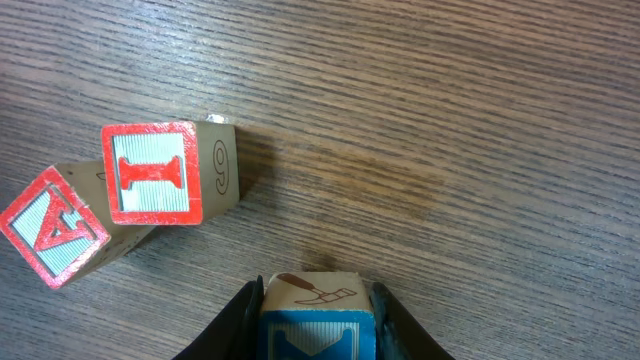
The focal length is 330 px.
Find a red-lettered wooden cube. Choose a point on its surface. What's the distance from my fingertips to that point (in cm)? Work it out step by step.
Where the fingertips would meet: at (316, 298), depth ≈ 9.5 cm
Red-lettered wooden cube: at (170, 159), depth ≈ 9.2 cm
Ahead = object depth - fingertip depth = 9.2 - 9.5 = -0.3 cm
Right of the fingertips ≈ -4.2 cm
Down from the fingertips ≈ -4.0 cm
Straight-line distance = sqrt(ahead^2 + right^2 + down^2) = sqrt((-0.3)^2 + (-4.2)^2 + (-4.0)^2) = 5.8 cm
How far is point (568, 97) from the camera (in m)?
0.105
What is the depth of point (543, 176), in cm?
10.9
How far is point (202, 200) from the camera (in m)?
0.093
